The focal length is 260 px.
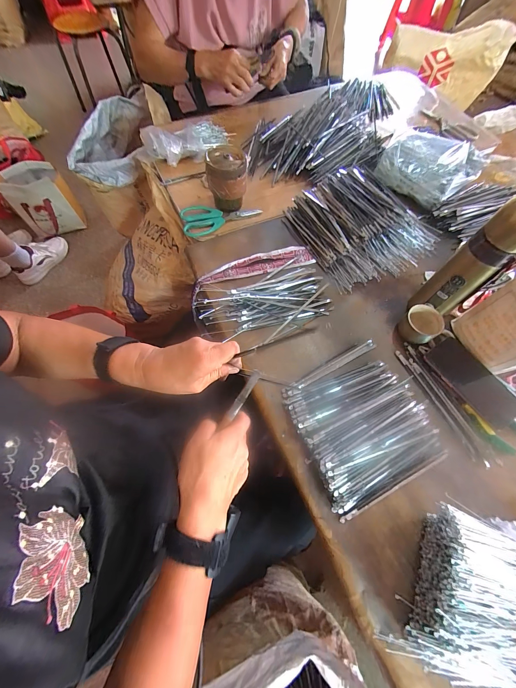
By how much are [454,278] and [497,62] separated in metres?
1.366

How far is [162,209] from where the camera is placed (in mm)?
684

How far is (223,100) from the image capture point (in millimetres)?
868

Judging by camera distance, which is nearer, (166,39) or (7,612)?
(7,612)

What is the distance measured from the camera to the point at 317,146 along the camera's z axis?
2.215 ft

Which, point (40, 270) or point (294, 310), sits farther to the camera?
point (40, 270)

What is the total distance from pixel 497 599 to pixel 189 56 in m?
1.241

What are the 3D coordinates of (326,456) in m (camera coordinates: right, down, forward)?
(0.098, 0.161, 0.379)

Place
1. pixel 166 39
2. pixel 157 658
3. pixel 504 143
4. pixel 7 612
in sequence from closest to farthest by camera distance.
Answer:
pixel 7 612 < pixel 157 658 < pixel 166 39 < pixel 504 143

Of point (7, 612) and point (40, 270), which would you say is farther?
point (40, 270)

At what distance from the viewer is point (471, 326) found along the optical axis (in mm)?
474

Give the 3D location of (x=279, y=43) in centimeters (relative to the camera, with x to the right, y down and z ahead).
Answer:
(6.4, -90.6, 79.5)

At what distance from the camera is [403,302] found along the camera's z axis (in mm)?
546

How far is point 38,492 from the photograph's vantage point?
0.221m

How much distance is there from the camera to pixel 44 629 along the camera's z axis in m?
0.171

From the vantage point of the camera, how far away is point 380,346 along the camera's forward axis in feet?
1.626

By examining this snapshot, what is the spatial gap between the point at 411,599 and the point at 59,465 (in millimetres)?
444

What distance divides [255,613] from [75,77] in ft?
8.820

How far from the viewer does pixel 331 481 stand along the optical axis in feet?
1.190

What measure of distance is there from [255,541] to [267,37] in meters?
1.347

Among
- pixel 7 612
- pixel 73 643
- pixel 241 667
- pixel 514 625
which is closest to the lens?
pixel 7 612

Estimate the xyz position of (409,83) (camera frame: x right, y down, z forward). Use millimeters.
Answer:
(573, -984, 997)

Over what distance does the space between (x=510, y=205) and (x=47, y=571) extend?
594 mm
